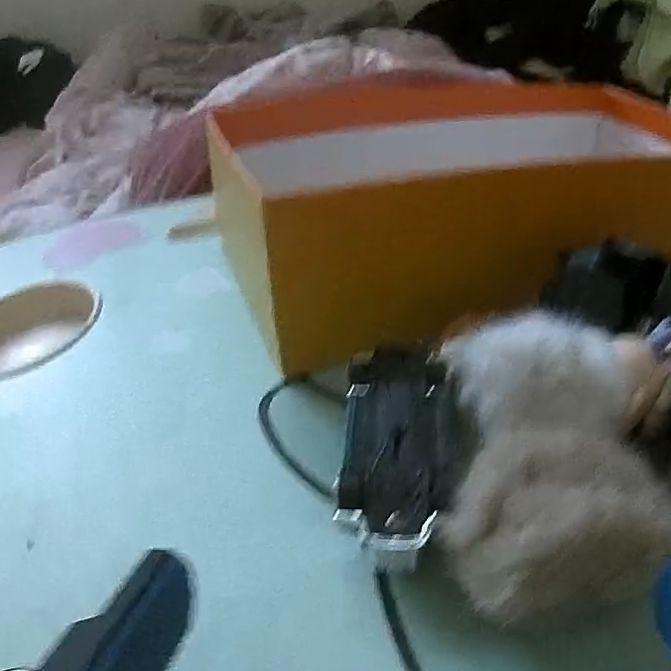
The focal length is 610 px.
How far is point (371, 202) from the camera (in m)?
0.19
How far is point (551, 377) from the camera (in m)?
0.15
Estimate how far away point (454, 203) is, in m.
0.20
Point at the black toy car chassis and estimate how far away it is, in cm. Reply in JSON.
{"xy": [393, 448], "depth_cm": 15.5}
